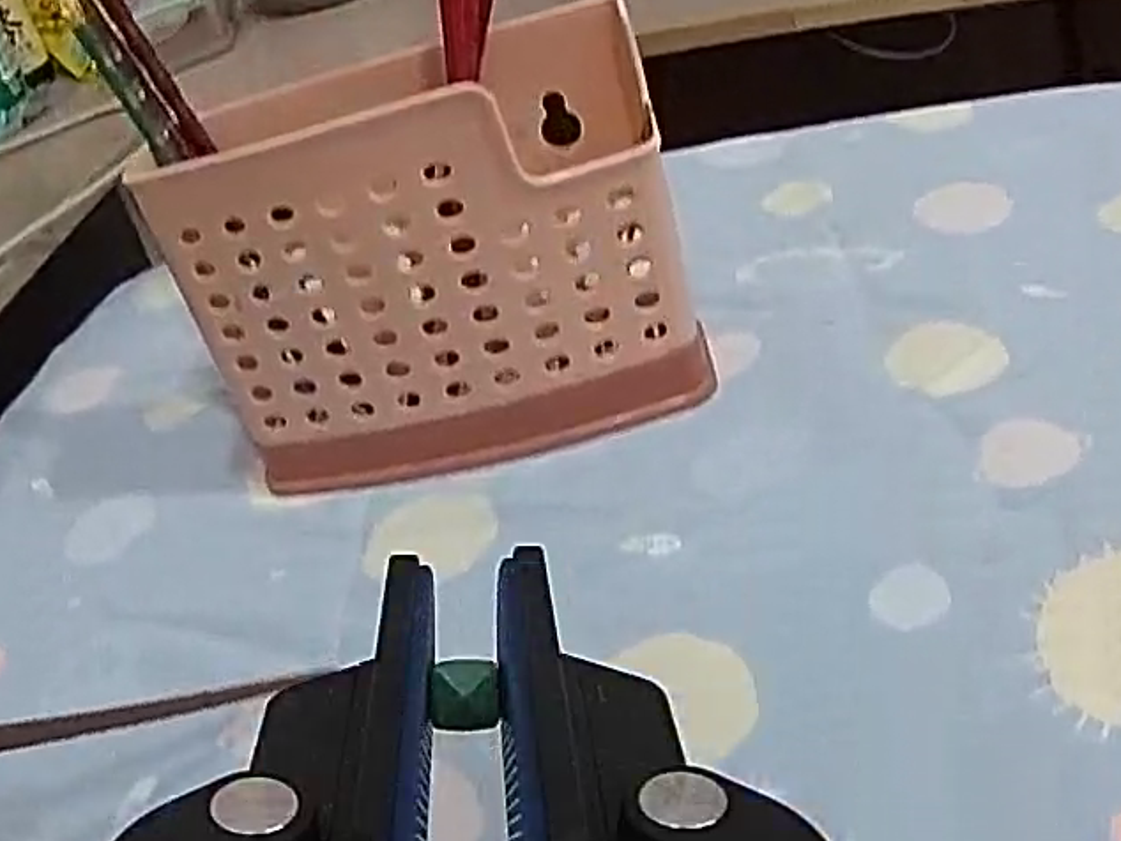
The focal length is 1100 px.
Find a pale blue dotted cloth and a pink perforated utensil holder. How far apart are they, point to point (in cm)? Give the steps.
Pale blue dotted cloth: pixel (1084, 518), depth ≈ 29.9 cm
Pink perforated utensil holder: pixel (418, 271), depth ≈ 38.5 cm
Difference across the image ≈ 22.4 cm
Depth difference = 38.5 − 29.9 = 8.6 cm
Distance = √(difference across the image² + depth difference²) = √(22.4² + 8.6²) = 24.0 cm
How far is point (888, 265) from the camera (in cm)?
44.8
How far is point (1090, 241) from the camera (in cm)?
41.6
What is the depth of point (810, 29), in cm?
72.4
